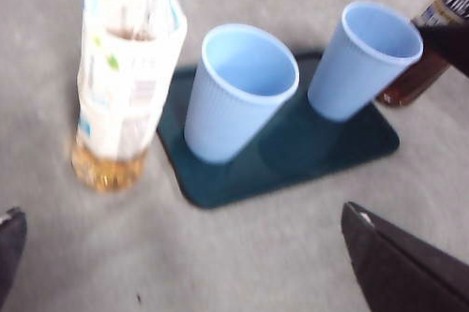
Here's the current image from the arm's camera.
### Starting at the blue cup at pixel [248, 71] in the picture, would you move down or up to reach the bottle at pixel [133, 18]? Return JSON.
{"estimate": "up"}

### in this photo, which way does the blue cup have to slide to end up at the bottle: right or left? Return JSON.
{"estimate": "left"}

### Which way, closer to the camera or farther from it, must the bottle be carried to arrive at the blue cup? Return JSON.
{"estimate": "farther"}

